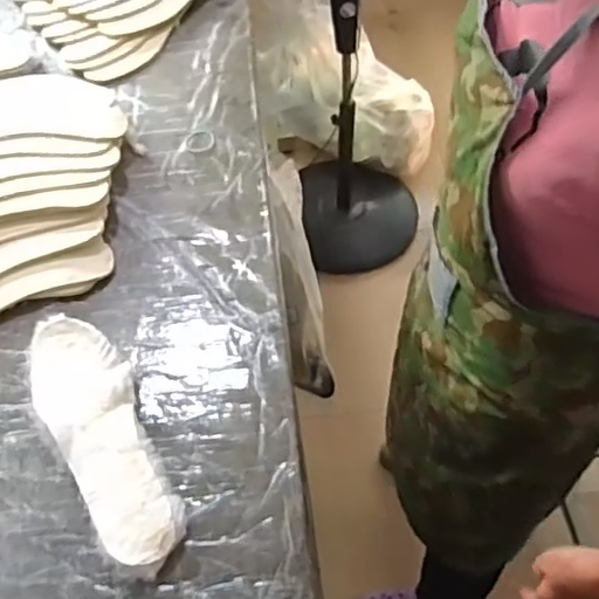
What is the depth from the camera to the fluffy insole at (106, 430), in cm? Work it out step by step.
Opposite edges: (47, 318), (166, 561)
Real size across the view ≈ 26.8 cm
Apparent size = √((166 − 47)² + (561 − 318)²) = 271 px
Focal length ≈ 700 px
Distance from the camera = focal length × real size / apparent size = 700 × 26.8 / 271 = 69.2 cm
